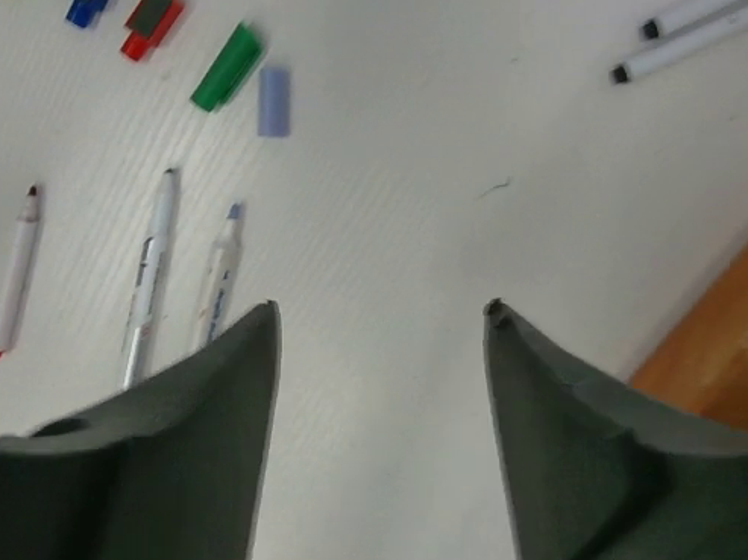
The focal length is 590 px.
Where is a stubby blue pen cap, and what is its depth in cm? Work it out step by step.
Pixel: (273, 79)
Endpoints: (273, 137), (276, 67)
Apparent span = sqrt((276 - 273)^2 + (137 - 67)^2) = 70 px
True span ≈ 3.1 cm
Distance = focal length * true span / apparent span = 590 * 3.1 / 70 = 26.1 cm
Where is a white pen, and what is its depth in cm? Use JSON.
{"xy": [28, 223], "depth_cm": 27.6}
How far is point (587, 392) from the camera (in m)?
0.090
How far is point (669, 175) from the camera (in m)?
0.275
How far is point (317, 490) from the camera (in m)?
0.300
